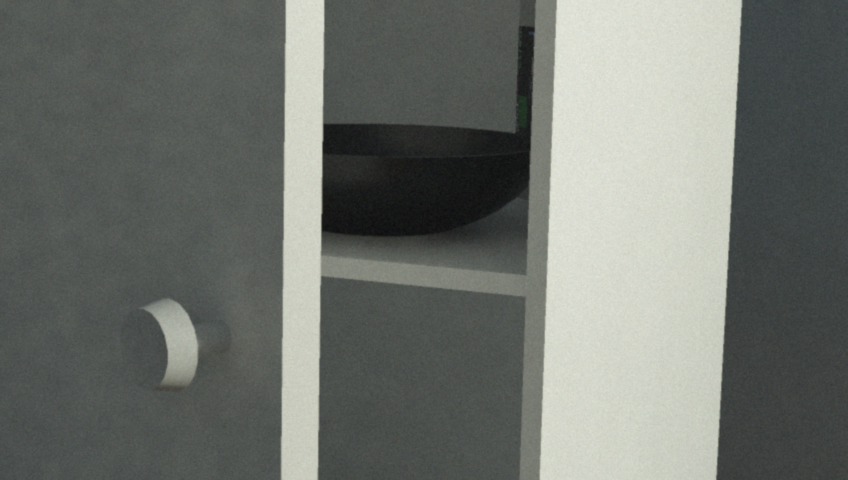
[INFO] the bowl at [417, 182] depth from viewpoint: 631 millimetres.
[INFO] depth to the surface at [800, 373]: 1736 millimetres.
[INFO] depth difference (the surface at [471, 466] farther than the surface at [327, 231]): 269 millimetres.
